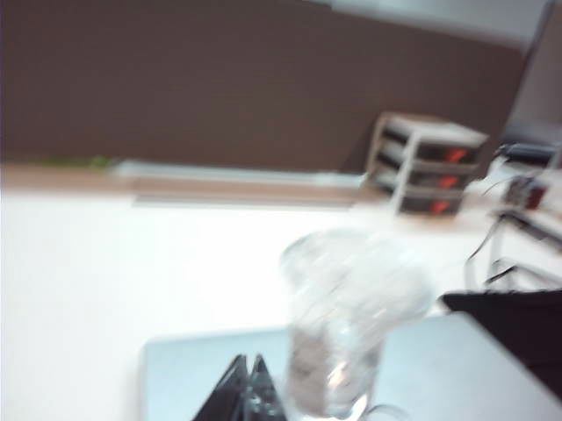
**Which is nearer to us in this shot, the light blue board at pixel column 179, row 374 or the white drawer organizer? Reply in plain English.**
Of the two, the light blue board at pixel column 179, row 374 and the white drawer organizer, the one nearest the camera is the light blue board.

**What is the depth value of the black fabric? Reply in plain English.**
The distance between the lens and the black fabric is 17.7 in.

